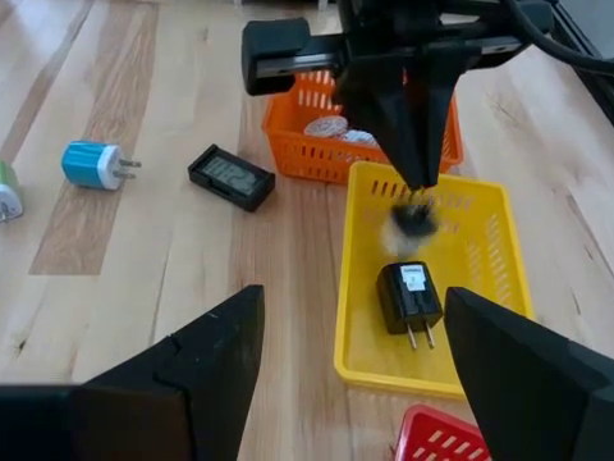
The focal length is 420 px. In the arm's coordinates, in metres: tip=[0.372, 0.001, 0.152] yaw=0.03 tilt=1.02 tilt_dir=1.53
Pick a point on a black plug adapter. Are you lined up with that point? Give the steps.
Black plug adapter: at (409, 297)
Where the gripper would land if it went straight down: (302, 436)
Gap right in the image ≈ 0.063 m
Gap up in the image ≈ 0.074 m
Image right, in the arm's axes = (cos(yaw), sin(yaw)) = (cos(0.03), sin(0.03)) = (1.000, 0.030)
Image up, in the arm's axes = (-sin(yaw), cos(yaw)) = (-0.030, 1.000)
Move = gap right × image right + gap up × image up = 0.063 × (1.000, 0.030) + 0.074 × (-0.030, 1.000) = (0.061, 0.076) m
New position = tip + move = (0.372, 0.001) + (0.061, 0.076) = (0.433, 0.077) m
Length of the move = √(0.061² + 0.076²) = 0.097 m
Lined up (within 0.02 m)? 0.097 ≥ 0.02, so no
